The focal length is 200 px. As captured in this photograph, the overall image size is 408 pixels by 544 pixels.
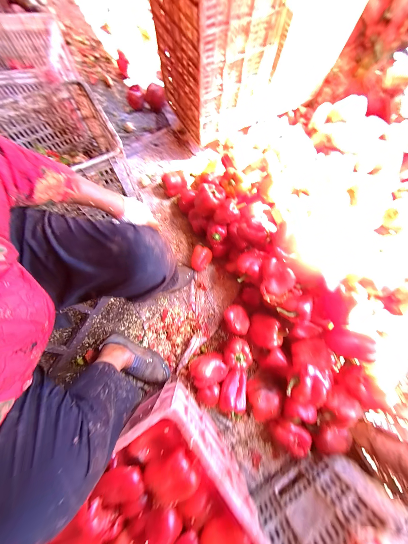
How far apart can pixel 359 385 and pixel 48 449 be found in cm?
71.2

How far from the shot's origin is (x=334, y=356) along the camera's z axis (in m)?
0.600

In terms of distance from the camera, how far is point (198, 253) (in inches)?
29.36

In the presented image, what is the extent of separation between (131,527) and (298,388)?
47.1 cm

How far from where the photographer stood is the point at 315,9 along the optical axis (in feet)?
2.082

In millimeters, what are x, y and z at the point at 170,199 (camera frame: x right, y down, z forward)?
(-147, -324, 879)

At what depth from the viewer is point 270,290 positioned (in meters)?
0.591

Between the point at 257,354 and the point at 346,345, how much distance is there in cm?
26.7

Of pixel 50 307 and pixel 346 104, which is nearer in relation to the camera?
pixel 50 307

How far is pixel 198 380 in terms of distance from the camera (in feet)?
1.980

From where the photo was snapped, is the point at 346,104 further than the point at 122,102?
No

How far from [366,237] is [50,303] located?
36.33 inches

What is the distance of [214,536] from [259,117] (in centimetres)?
133.2

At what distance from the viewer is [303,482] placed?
54.6cm

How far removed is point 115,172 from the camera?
646mm

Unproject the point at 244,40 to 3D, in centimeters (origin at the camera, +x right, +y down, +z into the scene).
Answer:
(12.2, -70.0, 59.9)

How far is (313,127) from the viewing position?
88.1cm

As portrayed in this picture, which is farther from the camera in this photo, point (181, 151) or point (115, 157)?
point (181, 151)

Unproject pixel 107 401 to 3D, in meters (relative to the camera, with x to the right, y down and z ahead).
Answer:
(-0.189, 0.253, 0.387)

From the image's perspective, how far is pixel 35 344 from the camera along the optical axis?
26.9 centimetres

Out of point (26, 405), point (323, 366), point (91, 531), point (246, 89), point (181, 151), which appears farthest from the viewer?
point (181, 151)

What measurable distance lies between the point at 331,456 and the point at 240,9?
4.148 ft

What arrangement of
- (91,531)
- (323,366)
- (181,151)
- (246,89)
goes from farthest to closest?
(181,151) > (246,89) > (323,366) > (91,531)
